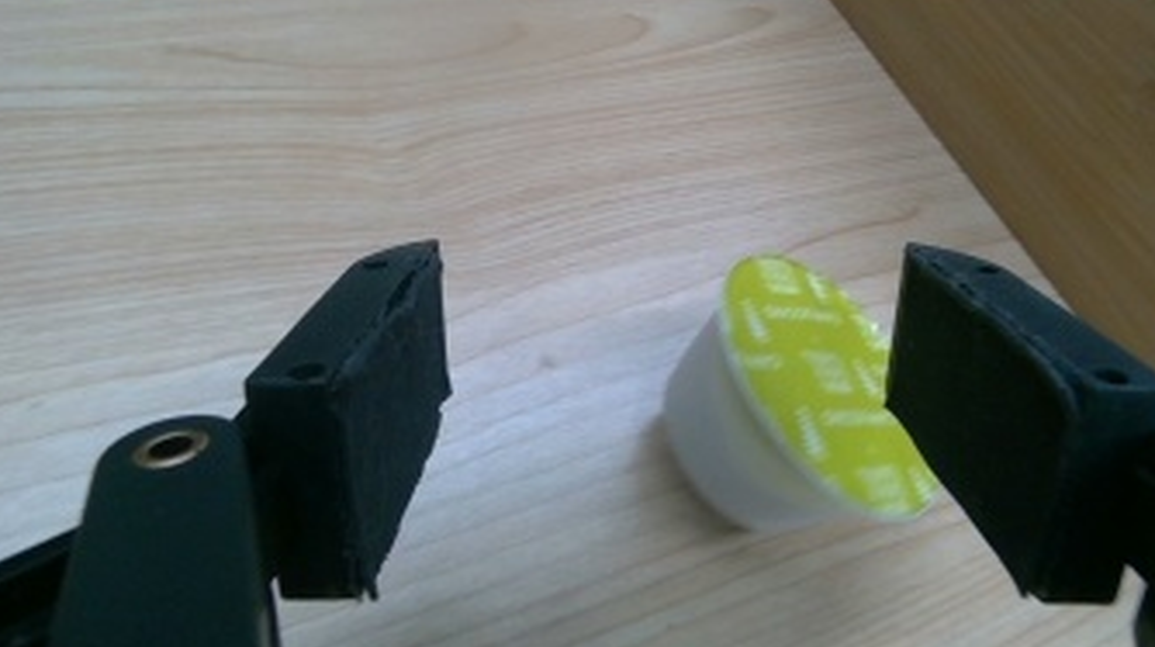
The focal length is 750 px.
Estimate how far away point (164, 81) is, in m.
0.192
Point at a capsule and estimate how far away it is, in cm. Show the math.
Location: (800, 396)
Endpoints: (734, 266), (823, 521)
Size in pixels = √((823 - 734)² + (521 - 266)²) = 270 px
True size ≈ 4.6 cm
Depth = focal length · true size / size in pixels = 750 · 4.6 / 270 = 12.8 cm
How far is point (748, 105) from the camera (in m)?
0.233
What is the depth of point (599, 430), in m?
0.158
